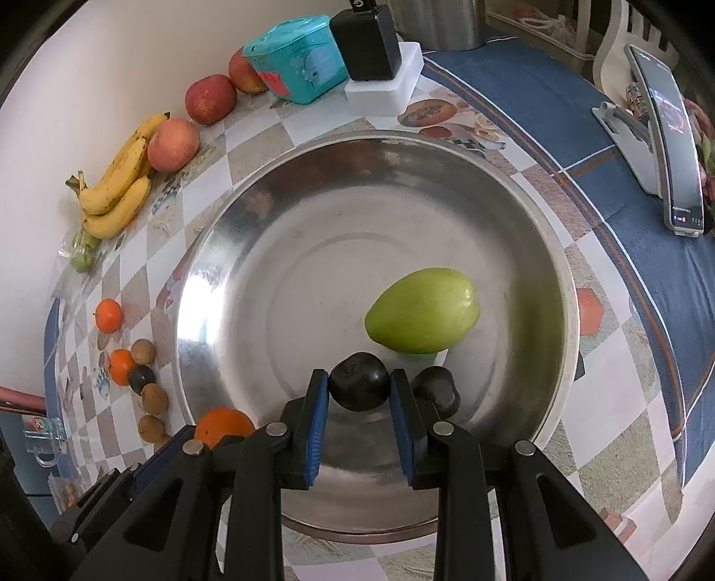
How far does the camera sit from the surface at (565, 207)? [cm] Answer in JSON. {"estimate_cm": 13.3}
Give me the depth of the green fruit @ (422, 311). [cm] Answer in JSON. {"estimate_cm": 11.2}
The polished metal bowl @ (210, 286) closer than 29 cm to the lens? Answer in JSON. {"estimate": true}
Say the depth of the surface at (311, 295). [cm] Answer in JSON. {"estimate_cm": 16.7}
